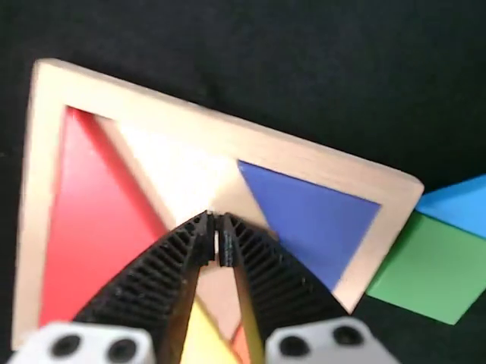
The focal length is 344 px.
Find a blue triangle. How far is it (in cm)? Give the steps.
Position in the image: (311, 220)
Endpoints: (249, 189), (357, 249)
Size in the image = sqrt((357 - 249)^2 + (249 - 189)^2) = 124 px
Physical size ≈ 4.3 cm
Depth = focal length * physical size / size in the image = 344 * 4.3 / 124 = 11.9 cm
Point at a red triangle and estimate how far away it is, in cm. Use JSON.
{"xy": [92, 220], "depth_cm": 12.4}
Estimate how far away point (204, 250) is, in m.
0.116
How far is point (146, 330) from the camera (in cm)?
8.0
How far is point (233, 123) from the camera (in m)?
0.108
